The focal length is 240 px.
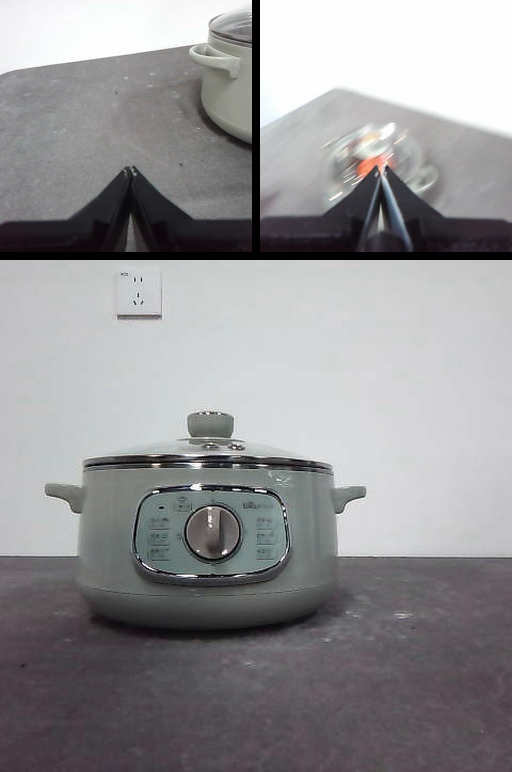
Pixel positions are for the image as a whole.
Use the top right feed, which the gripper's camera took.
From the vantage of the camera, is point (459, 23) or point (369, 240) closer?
point (369, 240)

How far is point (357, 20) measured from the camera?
91.5 cm

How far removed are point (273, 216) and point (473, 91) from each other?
72.7 cm

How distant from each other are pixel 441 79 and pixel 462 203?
17.87 inches

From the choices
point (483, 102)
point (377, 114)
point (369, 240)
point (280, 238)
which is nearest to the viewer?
point (280, 238)

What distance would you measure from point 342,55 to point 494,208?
0.842 meters

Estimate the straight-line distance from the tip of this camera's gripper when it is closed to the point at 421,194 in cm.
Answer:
53.4

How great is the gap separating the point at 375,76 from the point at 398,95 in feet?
0.426

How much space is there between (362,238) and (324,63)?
105.8 cm

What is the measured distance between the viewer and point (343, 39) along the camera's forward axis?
1010 mm

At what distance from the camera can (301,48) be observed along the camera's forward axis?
969 millimetres

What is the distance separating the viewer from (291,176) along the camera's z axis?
0.707 meters

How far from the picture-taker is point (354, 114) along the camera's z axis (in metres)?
0.952

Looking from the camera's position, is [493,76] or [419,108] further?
[419,108]

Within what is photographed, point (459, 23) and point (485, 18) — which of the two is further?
point (459, 23)

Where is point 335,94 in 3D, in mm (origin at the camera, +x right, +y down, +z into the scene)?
(-234, -144, 1086)

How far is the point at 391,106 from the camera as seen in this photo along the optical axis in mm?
985

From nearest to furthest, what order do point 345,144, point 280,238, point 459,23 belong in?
point 280,238, point 345,144, point 459,23

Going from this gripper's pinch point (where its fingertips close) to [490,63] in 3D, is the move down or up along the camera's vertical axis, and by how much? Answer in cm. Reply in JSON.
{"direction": "up", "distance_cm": 22.0}

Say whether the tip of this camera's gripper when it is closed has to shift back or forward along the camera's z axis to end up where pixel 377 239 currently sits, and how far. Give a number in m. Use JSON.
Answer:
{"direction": "back", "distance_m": 0.043}

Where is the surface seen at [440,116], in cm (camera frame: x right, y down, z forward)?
(21.0, -3.5, 90.9)

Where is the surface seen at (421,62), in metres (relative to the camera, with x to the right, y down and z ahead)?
(0.131, -0.237, 0.881)

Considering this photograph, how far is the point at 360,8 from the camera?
2.900ft

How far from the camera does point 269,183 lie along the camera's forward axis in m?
0.688

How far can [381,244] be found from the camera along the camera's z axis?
3.39 inches

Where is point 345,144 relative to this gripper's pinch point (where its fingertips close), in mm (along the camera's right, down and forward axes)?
(-105, 25, 500)

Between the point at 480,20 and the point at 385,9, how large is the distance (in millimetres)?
327
